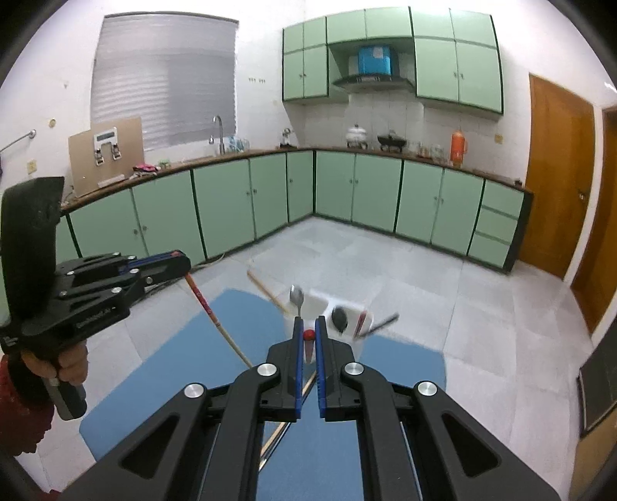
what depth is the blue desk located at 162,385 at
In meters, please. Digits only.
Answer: 0.36
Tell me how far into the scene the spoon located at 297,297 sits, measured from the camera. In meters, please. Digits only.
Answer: 0.42
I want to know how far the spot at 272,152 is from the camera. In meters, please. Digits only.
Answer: 1.83
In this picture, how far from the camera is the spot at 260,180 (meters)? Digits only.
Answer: 1.83
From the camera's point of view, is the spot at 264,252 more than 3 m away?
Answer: no
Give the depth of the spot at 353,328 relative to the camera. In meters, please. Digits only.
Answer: 0.40
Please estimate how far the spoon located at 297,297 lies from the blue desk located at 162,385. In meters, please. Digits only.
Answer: 0.33
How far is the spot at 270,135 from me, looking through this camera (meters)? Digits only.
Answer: 2.37
